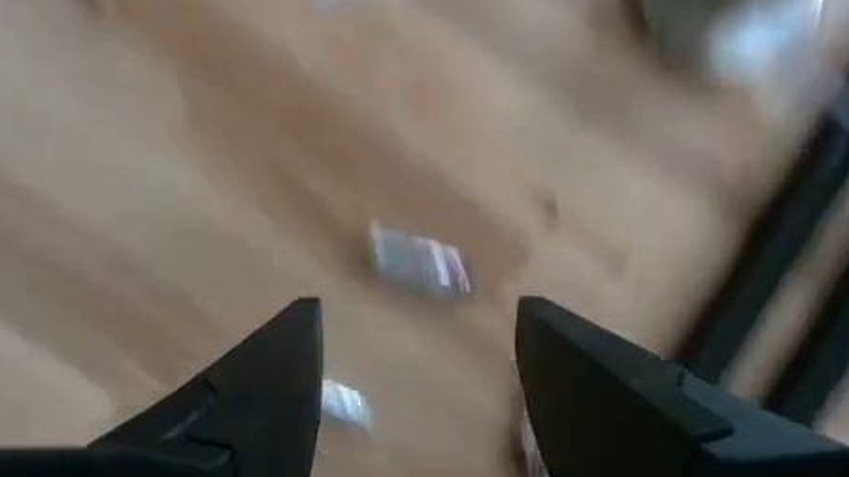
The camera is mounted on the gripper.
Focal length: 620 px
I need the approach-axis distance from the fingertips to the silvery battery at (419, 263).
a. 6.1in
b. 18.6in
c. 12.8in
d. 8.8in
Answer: a.
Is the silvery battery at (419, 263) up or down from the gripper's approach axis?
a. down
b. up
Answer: a.
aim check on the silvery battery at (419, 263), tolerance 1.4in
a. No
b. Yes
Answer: a.
